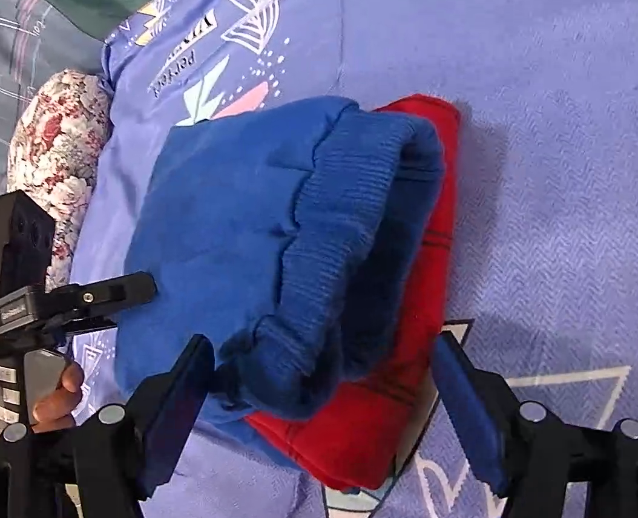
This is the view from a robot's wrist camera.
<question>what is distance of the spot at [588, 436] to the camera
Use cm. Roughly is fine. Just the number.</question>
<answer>6</answer>
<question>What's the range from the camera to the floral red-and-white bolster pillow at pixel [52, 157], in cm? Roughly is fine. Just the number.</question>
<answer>59</answer>
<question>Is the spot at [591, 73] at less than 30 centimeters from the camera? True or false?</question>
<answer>True</answer>
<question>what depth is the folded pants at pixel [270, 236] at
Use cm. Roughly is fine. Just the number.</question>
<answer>13</answer>
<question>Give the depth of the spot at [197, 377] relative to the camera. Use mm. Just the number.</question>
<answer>103</answer>
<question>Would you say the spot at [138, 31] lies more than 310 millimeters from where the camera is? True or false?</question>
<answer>True</answer>
